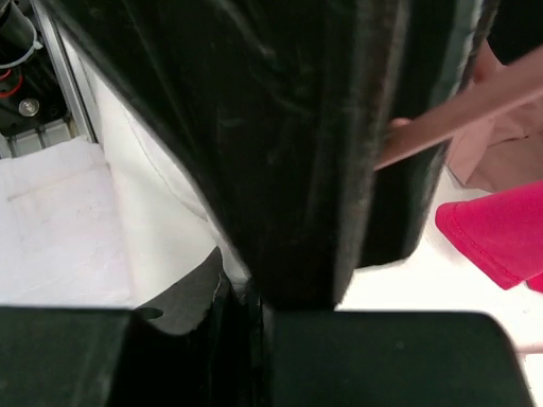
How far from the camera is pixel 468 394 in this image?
32 millimetres

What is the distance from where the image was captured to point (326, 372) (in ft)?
0.106

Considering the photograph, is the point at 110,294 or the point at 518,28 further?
the point at 110,294

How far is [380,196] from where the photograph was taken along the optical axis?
0.074 meters

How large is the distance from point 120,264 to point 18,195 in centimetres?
12.4

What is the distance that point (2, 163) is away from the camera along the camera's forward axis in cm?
40.5

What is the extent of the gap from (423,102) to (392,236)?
2.5cm

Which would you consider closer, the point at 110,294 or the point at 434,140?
the point at 434,140

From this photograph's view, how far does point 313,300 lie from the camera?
6.9cm

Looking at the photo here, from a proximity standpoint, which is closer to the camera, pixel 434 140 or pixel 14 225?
pixel 434 140

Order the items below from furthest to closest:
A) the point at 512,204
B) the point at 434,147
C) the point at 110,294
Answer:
the point at 110,294 > the point at 512,204 > the point at 434,147

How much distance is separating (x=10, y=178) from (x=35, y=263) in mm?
90

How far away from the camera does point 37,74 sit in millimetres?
416

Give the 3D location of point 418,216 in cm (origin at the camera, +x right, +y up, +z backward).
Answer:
(2.6, -0.2, -7.4)

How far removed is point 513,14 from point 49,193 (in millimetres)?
431

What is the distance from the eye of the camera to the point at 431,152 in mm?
66

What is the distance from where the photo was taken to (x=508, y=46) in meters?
0.320

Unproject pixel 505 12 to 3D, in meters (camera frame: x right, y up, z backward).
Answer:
(0.178, 0.146, -0.311)

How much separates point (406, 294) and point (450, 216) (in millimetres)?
131

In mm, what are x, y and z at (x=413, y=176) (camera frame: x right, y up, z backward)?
(24, 5, -69)

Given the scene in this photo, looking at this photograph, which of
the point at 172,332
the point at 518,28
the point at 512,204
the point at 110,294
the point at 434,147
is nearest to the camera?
the point at 172,332

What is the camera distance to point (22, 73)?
0.412 m

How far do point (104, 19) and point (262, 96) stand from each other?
0.98 inches
